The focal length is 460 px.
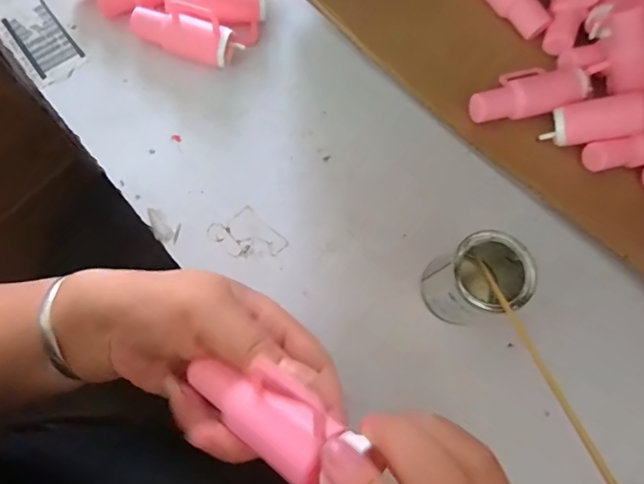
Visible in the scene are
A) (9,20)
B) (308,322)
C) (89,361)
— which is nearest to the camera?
(89,361)

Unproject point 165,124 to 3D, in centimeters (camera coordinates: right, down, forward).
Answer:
(-12.5, -9.3, 35.6)

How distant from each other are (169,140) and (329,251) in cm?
15.4

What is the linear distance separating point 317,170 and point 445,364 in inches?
6.89

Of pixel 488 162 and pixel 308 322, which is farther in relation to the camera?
pixel 488 162

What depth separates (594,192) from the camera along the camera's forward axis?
1.188 feet

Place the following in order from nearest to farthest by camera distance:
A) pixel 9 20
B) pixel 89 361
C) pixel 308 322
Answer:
pixel 89 361, pixel 308 322, pixel 9 20

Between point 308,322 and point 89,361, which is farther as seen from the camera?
point 308,322

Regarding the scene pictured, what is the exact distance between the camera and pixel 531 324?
366 mm

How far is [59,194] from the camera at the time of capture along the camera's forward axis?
52.4 centimetres

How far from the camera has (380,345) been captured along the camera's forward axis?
1.100ft

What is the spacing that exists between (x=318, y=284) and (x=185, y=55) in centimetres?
21.3

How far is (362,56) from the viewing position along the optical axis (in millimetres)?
386

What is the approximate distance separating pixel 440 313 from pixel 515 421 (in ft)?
0.299

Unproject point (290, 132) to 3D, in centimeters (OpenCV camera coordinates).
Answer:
(-2.6, -8.8, 36.9)

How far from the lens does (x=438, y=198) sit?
0.362 meters

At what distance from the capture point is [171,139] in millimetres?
354

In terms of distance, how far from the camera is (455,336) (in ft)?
1.122

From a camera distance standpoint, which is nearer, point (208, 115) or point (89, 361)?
point (89, 361)

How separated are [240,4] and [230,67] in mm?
50

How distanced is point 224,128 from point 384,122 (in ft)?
0.422

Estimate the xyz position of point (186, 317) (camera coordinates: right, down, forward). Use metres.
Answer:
(-0.061, 0.034, 0.197)

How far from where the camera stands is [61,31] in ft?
1.212
